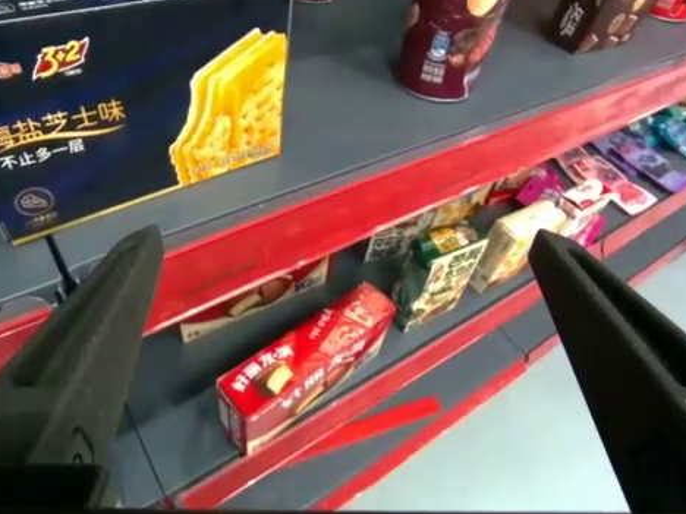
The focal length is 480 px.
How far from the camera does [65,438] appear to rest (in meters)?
0.069

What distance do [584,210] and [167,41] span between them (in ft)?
2.294

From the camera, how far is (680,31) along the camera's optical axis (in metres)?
0.505

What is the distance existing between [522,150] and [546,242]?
294 mm

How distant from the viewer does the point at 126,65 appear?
0.200m

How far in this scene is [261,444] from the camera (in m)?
0.543

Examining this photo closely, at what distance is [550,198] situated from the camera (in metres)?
0.828

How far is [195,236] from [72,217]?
61 mm

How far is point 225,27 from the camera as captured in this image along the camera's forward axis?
21.8cm

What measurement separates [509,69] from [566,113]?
0.059 m

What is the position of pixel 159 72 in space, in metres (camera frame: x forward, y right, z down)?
(0.212, -0.084, -0.084)

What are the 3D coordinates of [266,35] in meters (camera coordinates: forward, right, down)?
(0.235, -0.038, -0.110)

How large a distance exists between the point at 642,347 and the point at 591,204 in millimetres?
753

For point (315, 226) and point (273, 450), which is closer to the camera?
point (315, 226)

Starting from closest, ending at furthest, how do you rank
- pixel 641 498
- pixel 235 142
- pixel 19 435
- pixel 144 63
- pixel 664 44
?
pixel 19 435, pixel 641 498, pixel 144 63, pixel 235 142, pixel 664 44

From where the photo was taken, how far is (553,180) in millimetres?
834

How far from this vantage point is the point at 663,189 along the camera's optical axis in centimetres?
86.5

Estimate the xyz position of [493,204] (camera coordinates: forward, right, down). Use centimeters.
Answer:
(84.3, 25.8, -9.1)

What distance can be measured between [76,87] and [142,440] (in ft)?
1.522

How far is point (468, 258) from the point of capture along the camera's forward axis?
2.031ft

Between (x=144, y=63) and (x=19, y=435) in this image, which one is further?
(x=144, y=63)

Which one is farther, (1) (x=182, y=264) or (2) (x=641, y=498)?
(1) (x=182, y=264)

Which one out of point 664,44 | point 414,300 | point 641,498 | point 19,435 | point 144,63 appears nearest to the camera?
point 19,435
